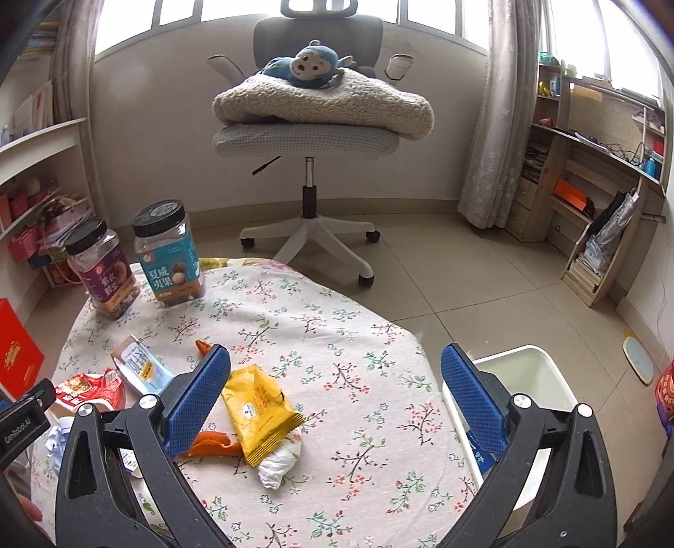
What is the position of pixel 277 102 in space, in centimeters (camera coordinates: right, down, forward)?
(-13.5, -39.5, 48.6)

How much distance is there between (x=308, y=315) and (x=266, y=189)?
0.97m

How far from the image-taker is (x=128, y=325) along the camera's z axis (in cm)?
33.3

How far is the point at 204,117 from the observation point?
896 mm

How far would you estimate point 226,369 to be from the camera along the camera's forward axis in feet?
0.33

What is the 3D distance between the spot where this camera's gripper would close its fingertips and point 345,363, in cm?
21.0

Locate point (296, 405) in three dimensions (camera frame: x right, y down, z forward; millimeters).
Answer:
(-46, 150, 271)

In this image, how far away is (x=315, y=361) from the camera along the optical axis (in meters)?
0.33

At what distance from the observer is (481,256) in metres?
1.08

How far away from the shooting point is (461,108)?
110.3 centimetres

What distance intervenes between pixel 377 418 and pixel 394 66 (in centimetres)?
83.6

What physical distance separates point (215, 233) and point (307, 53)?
35.98 inches

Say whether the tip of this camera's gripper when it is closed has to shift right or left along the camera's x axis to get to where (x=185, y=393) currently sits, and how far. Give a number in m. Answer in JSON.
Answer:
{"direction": "left", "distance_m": 0.052}

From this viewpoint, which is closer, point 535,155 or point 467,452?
point 467,452

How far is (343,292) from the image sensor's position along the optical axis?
83.9 cm

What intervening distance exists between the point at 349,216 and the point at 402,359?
3.528 feet

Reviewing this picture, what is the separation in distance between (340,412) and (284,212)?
3.751 feet

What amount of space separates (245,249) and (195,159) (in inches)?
20.43

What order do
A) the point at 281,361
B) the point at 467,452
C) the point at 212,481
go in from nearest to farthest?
the point at 212,481 < the point at 467,452 < the point at 281,361

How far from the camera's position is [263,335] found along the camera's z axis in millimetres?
353

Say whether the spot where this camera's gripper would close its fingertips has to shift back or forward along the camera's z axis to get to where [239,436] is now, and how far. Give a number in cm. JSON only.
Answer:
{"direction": "forward", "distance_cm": 8.6}

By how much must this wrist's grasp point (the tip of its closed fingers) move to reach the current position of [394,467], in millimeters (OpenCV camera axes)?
(59, 163, 82)

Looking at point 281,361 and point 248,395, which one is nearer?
point 248,395

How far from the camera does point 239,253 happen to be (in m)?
1.01

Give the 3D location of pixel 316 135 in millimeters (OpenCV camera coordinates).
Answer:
(-47, -317, 525)

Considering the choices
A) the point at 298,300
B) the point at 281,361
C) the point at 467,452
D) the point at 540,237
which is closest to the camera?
the point at 467,452

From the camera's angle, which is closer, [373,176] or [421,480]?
[421,480]
